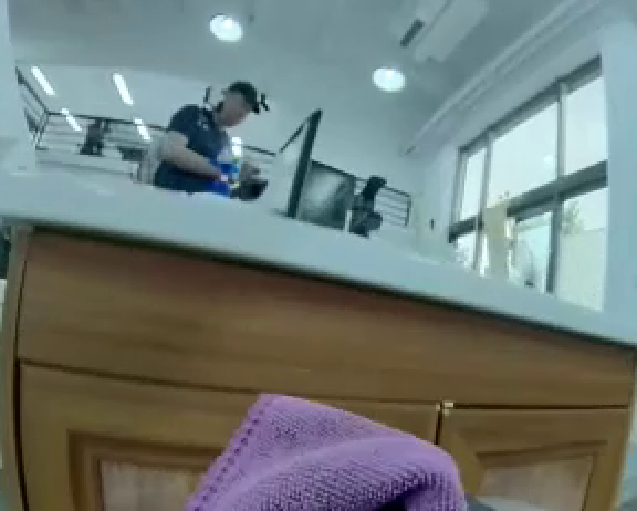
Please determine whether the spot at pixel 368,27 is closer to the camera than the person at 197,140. no
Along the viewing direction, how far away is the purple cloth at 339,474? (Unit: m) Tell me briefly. It's about 0.08 m away.
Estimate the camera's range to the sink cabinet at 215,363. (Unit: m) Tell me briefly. It's about 0.19 m away.
